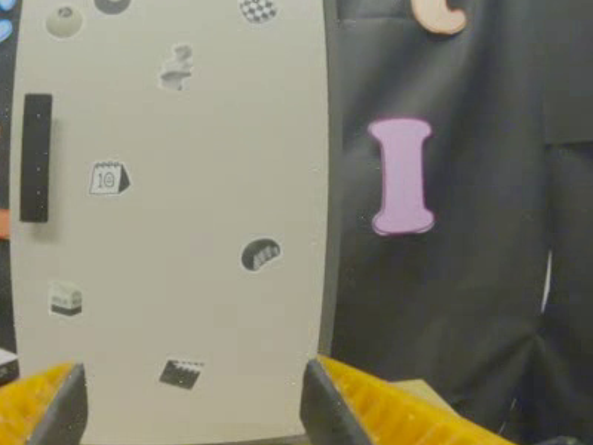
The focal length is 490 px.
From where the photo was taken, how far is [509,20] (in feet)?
3.56

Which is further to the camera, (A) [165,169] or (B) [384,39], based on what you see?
(B) [384,39]

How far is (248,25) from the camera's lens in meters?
0.49

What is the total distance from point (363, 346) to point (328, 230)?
685 mm

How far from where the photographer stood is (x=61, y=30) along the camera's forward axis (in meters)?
0.44

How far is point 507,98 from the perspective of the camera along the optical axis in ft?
3.60

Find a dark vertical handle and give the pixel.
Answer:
[34, 157]

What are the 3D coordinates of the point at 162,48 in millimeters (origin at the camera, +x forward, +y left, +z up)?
(469, 135, 212)

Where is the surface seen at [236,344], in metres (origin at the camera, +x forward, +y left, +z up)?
(0.515, 0.061, -0.154)

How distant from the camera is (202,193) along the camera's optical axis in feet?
1.62

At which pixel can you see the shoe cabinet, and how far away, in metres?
(174, 174), 0.484 metres

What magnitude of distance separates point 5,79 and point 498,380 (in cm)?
149.3

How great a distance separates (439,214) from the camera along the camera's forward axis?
110.7 cm

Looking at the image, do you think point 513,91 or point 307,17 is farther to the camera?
point 513,91

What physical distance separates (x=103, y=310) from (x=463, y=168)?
2.994ft

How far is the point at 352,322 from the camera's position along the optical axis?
1112mm

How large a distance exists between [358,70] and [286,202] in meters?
0.69

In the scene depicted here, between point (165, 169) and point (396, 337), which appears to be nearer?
point (165, 169)

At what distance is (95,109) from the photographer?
0.46 metres
